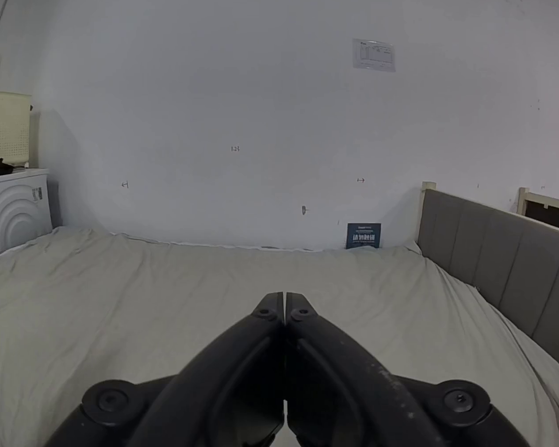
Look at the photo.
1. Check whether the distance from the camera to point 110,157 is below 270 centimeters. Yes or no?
yes
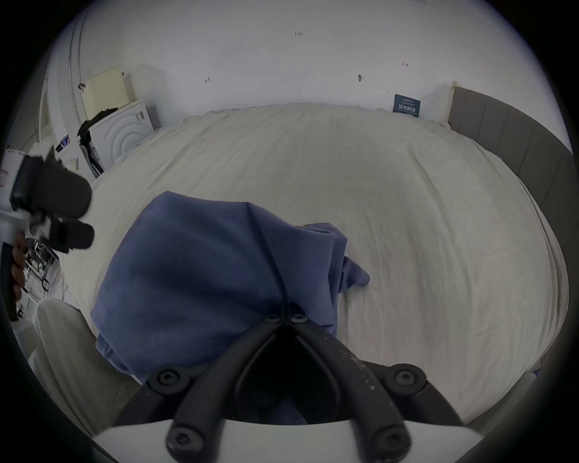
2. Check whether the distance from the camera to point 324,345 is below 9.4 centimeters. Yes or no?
yes
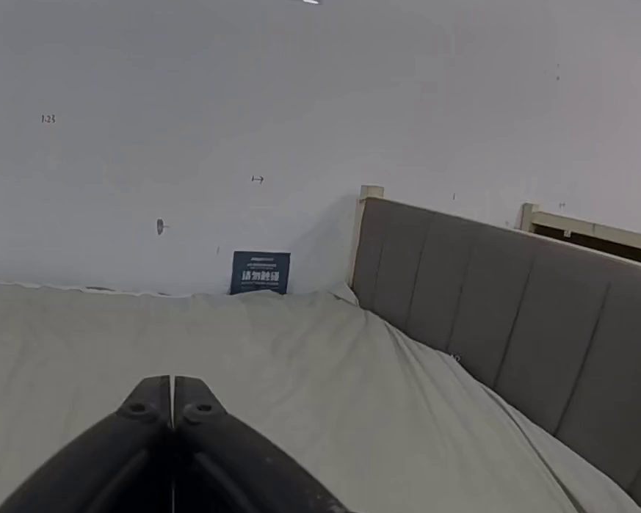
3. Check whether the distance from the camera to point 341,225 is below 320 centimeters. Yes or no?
yes
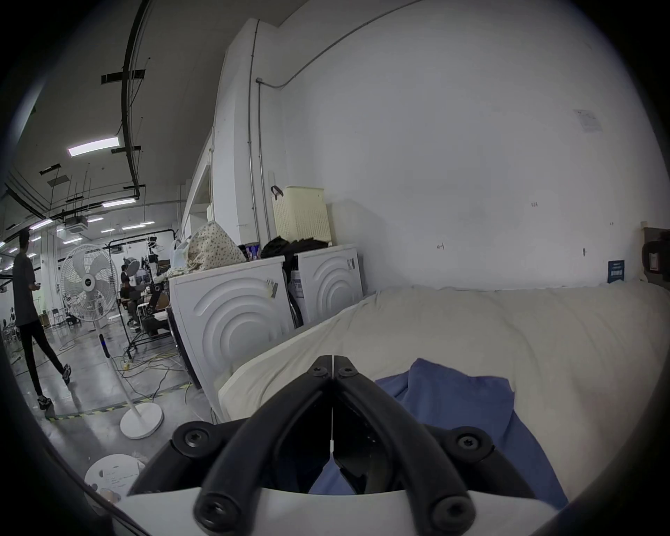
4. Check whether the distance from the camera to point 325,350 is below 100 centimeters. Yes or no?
yes
